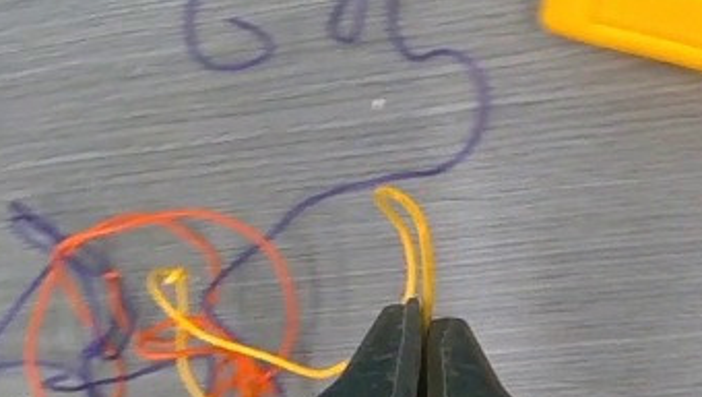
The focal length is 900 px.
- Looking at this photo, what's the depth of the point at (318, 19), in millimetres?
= 328
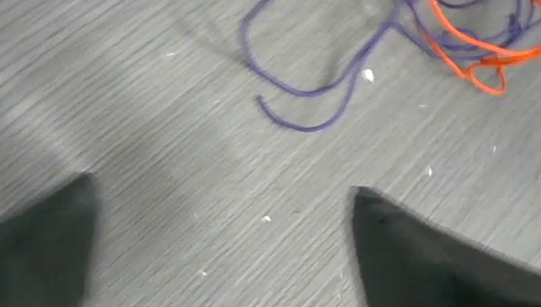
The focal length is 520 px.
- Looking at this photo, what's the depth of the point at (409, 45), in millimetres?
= 249
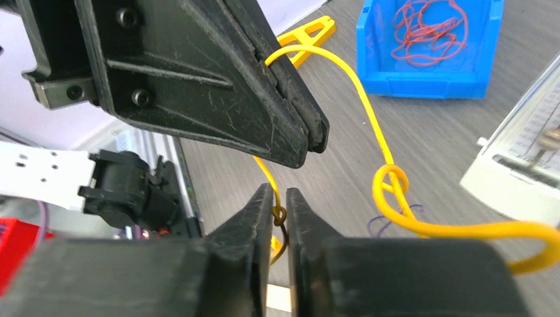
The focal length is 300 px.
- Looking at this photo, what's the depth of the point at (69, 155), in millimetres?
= 354
